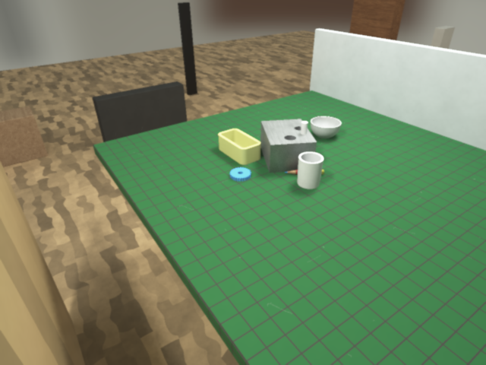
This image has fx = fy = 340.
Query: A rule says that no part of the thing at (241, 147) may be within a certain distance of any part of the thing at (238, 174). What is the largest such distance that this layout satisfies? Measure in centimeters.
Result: 3 cm
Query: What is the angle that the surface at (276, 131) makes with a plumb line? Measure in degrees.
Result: 90°
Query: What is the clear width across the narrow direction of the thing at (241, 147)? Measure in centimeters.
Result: 5 cm
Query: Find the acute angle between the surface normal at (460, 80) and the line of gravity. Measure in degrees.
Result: 90°
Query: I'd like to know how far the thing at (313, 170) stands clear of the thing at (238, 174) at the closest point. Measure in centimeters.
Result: 11 cm
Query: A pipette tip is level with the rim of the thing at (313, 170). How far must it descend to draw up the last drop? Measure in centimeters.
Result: 6 cm
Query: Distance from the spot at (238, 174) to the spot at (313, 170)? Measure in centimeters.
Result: 17 cm
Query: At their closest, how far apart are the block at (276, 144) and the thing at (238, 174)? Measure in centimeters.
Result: 4 cm
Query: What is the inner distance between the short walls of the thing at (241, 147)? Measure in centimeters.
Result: 10 cm
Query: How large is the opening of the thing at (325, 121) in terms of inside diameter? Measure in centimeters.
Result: 8 cm
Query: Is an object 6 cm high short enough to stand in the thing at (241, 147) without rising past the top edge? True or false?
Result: false
